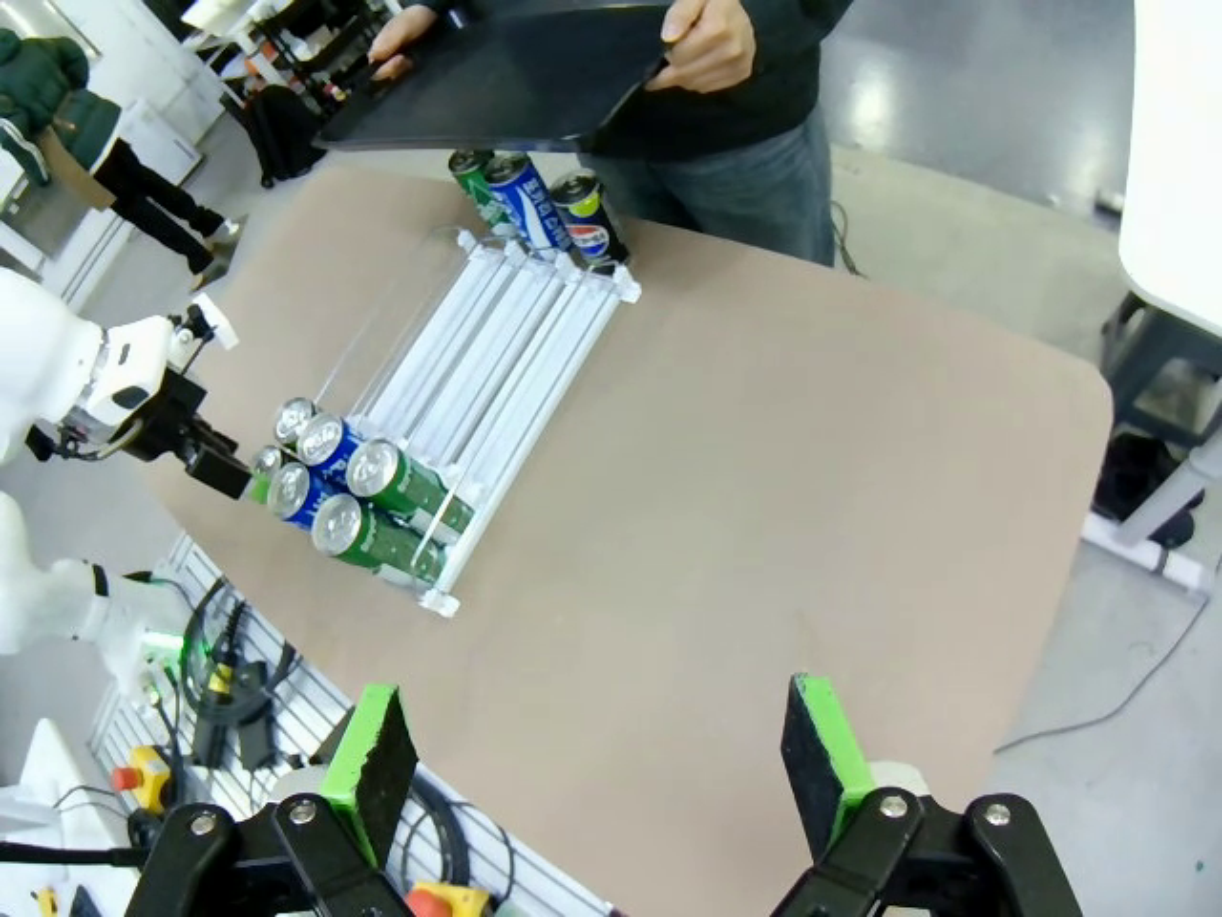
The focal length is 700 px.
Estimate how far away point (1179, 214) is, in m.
0.534
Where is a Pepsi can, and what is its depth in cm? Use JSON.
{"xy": [579, 195], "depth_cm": 62.6}
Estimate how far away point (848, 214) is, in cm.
170.8
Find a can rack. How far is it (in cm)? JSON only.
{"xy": [468, 383], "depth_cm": 72.0}
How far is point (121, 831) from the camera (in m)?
0.825
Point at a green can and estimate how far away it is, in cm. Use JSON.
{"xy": [350, 533], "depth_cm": 52.6}
